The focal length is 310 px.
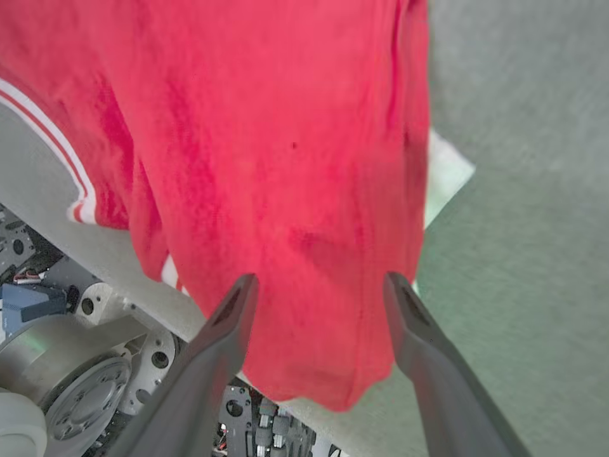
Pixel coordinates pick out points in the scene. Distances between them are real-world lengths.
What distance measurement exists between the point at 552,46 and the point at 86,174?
0.240m

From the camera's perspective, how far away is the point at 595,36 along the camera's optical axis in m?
0.120

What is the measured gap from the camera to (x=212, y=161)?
0.517 ft

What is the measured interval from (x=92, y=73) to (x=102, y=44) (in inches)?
0.66

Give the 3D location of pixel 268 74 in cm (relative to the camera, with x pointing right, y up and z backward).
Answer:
(-1.7, 7.1, -14.5)

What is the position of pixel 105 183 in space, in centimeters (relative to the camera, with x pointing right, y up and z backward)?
(-11.1, 2.5, -17.5)

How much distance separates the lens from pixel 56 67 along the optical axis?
0.166 meters

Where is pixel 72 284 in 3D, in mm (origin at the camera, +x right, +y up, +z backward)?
(-356, -85, -481)

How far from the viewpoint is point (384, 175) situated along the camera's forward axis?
137mm

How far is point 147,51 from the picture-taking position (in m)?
0.150

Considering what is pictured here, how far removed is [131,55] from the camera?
15.1cm

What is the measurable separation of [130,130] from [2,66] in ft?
0.326

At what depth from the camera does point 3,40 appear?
16.9 centimetres

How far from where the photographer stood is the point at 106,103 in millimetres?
164

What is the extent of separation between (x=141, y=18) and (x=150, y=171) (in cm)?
7.3

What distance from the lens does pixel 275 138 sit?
151 millimetres

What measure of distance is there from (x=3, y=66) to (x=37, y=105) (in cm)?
2.9

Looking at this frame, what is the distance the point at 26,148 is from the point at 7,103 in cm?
2.9
